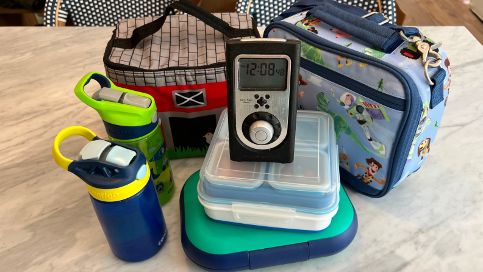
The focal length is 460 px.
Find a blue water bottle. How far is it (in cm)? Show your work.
Location: (119, 193)
Opposite edges: (77, 126), (154, 254)
Apparent span = √((154 - 77)² + (254 - 126)²) = 149 px
Actual span ≈ 16.7 cm
Depth = focal length × actual span / apparent span = 460 × 16.7 / 149 = 51.6 cm
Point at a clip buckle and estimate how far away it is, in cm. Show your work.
Location: (425, 53)
Opposite edges: (402, 30), (433, 84)
Apparent span = √((433 - 402)² + (84 - 30)²) = 62 px
Actual span ≈ 7.6 cm
Depth = focal length × actual span / apparent span = 460 × 7.6 / 62 = 56.4 cm
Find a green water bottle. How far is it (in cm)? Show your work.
Location: (132, 125)
Opposite edges: (93, 72), (173, 191)
Apparent span = √((173 - 93)² + (191 - 72)²) = 143 px
Actual span ≈ 17.9 cm
Depth = focal length × actual span / apparent span = 460 × 17.9 / 143 = 57.6 cm
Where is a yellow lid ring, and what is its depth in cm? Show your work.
Location: (119, 190)
Opposite edges: (91, 196), (149, 180)
Apparent span = √((149 - 91)² + (196 - 180)²) = 60 px
Actual span ≈ 6.6 cm
Depth = focal length × actual span / apparent span = 460 × 6.6 / 60 = 50.6 cm
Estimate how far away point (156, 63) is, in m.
0.663
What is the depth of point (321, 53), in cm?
61.0
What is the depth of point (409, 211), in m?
0.619
